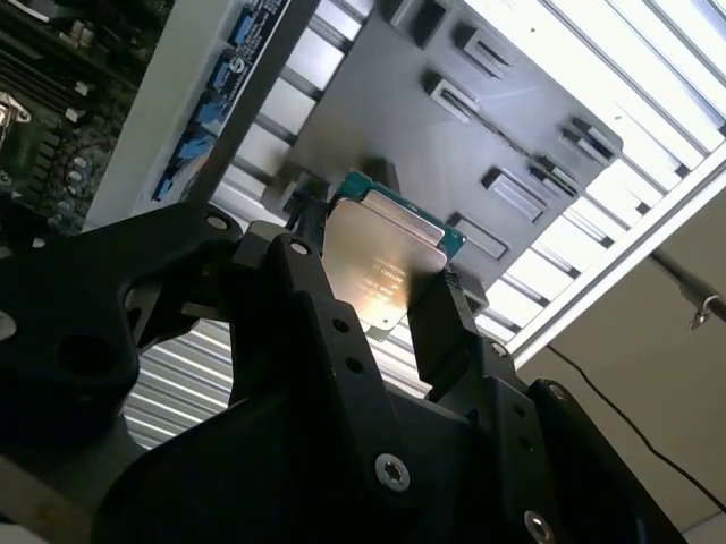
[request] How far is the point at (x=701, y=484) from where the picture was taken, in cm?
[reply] 197.4 cm
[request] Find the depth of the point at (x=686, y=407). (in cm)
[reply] 168.1 cm
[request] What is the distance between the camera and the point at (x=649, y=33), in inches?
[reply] 12.6 in
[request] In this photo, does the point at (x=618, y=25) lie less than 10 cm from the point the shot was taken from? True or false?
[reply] false
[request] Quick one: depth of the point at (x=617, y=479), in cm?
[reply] 8.7 cm
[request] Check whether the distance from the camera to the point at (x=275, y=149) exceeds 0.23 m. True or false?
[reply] true
